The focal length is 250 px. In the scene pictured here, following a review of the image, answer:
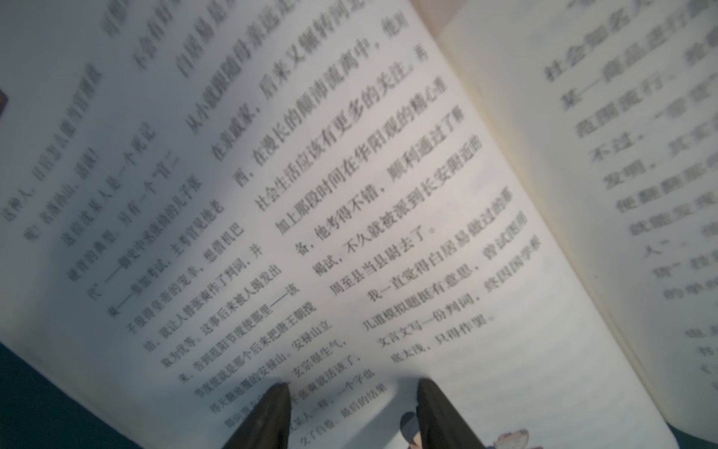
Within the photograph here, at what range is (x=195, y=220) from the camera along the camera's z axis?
7.9 cm

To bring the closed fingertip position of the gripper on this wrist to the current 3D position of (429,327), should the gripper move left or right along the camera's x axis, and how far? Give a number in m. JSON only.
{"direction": "right", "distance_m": 0.025}

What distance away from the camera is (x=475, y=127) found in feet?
0.23

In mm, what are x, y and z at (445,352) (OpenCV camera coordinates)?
(32, 40, 89)

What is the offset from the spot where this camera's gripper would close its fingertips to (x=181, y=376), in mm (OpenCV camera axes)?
(-67, 2, 1)

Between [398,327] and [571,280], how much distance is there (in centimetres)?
6.3

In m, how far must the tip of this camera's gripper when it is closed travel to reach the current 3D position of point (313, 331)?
0.02

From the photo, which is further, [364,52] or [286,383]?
[286,383]

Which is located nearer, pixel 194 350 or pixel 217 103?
pixel 217 103

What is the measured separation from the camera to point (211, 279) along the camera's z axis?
86 millimetres

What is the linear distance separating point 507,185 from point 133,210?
11.6 cm

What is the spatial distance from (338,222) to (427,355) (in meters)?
0.06

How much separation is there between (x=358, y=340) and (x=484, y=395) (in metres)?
0.05

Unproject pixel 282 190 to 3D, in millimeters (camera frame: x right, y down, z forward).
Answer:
(-21, -11, 73)

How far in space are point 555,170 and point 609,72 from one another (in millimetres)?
24

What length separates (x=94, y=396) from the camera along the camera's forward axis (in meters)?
0.10

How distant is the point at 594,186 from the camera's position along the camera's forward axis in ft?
0.24

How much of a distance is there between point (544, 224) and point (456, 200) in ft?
0.12

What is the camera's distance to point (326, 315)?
87mm

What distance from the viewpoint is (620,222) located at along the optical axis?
0.244ft

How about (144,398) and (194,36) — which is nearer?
(194,36)

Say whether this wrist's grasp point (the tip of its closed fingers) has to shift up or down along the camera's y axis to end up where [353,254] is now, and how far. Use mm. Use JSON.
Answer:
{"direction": "up", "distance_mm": 44}

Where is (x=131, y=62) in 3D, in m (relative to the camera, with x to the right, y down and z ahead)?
(-0.059, -0.042, 0.066)

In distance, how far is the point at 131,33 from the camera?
0.213ft

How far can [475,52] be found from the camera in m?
0.07
